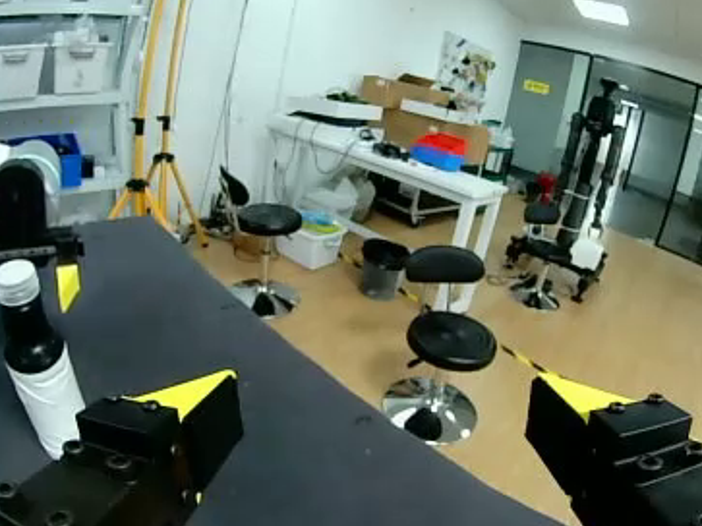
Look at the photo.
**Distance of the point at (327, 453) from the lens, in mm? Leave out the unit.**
389

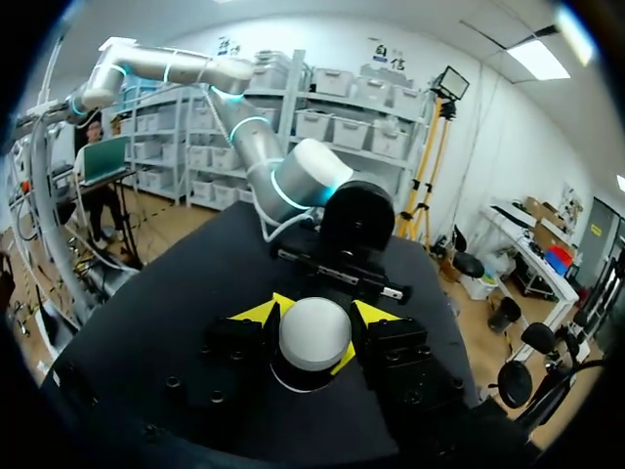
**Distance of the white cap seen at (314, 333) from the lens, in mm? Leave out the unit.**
102

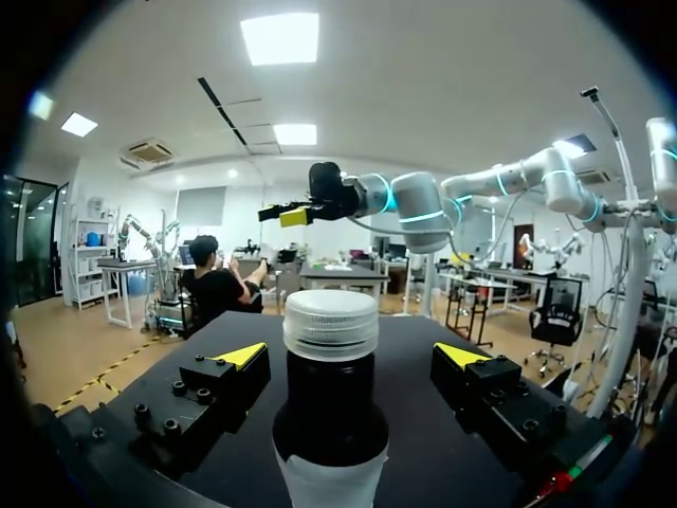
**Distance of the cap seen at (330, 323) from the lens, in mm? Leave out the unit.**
80

